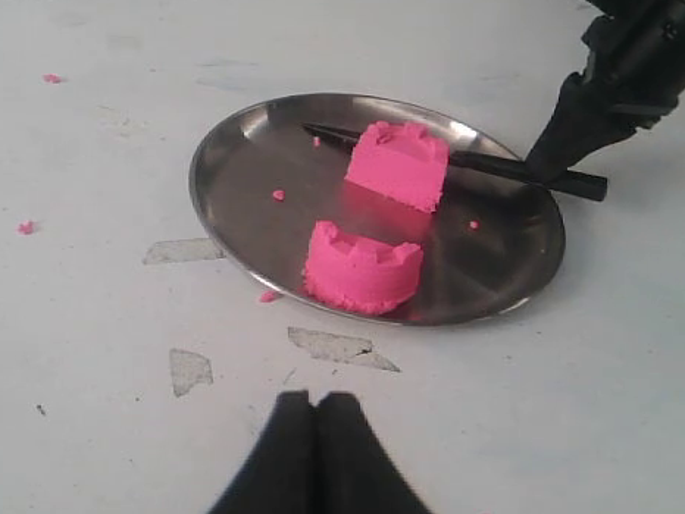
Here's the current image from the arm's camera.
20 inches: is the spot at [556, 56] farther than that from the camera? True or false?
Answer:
true
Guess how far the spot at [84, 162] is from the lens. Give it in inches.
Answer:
19.3 inches
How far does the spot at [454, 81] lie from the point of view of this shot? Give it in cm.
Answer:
68.4 centimetres
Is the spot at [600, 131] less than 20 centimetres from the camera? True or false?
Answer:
false
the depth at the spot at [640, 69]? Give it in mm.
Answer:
446 millimetres
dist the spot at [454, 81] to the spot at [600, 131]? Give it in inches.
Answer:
9.2 inches
